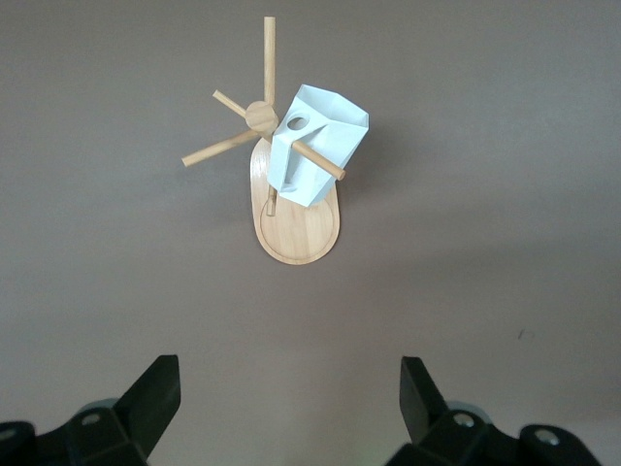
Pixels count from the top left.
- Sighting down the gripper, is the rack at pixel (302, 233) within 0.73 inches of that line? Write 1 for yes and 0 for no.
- 0
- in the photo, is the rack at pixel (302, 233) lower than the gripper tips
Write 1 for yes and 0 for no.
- 0.
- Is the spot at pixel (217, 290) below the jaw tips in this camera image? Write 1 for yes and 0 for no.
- 0.
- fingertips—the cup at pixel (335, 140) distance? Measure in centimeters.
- It measures 23.7 centimeters.
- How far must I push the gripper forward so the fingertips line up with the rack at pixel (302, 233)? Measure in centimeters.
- Roughly 44.4 centimeters ahead of the tips.
